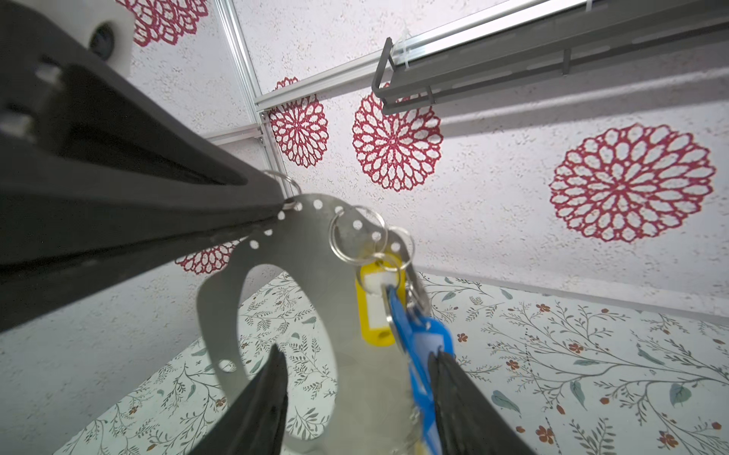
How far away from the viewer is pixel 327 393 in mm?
375

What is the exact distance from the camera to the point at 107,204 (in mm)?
52

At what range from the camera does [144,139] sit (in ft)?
0.261

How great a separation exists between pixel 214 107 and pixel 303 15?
0.294m

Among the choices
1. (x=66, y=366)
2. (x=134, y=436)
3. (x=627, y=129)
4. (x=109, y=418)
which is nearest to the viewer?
(x=627, y=129)

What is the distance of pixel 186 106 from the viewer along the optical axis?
1.894 ft

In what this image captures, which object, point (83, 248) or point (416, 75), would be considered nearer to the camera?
point (83, 248)

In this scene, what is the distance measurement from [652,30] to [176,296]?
0.850 meters

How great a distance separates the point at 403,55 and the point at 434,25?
0.063 m

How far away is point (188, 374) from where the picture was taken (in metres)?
0.469

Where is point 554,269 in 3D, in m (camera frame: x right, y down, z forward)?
(0.356, 0.085, 0.472)

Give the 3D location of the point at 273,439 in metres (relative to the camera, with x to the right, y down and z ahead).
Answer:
(-0.028, 0.065, 0.081)

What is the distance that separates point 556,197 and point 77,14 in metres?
0.549

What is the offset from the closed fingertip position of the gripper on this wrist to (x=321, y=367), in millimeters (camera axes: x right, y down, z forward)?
(-65, 175, 322)

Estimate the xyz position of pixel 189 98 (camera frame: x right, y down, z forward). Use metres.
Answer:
(-0.394, -0.262, 0.582)

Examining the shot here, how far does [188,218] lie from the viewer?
0.225ft

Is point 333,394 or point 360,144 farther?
point 360,144

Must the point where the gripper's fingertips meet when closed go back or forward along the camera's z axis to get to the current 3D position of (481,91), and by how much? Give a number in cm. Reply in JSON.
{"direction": "forward", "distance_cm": 24.1}

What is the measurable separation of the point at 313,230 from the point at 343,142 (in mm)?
545

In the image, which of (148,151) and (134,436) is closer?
(148,151)

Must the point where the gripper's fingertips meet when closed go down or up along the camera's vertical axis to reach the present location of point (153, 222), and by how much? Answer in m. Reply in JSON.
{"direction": "up", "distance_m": 0.050}

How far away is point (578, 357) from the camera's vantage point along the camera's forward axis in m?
0.340

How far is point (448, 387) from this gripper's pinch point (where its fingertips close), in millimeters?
32

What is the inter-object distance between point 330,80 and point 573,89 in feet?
1.367

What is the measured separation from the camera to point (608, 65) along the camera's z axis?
0.891 ft

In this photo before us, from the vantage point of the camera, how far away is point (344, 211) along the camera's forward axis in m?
0.097

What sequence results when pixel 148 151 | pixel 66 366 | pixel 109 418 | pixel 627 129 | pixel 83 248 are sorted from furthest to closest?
pixel 66 366, pixel 109 418, pixel 627 129, pixel 148 151, pixel 83 248
